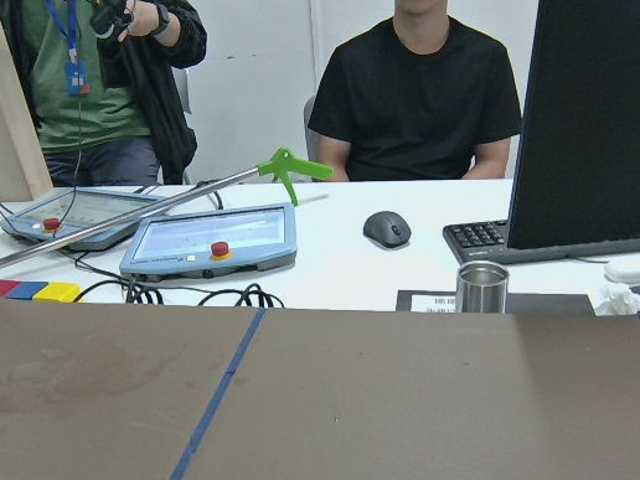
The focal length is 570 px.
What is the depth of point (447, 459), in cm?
44.0
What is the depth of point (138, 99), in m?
1.648
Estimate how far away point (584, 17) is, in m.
0.524
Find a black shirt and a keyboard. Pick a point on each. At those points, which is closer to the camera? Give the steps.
Black shirt: pixel (413, 114), depth ~ 140.9 cm
Keyboard: pixel (471, 240), depth ~ 94.5 cm
Comparison: 94.5 < 140.9
Answer: keyboard
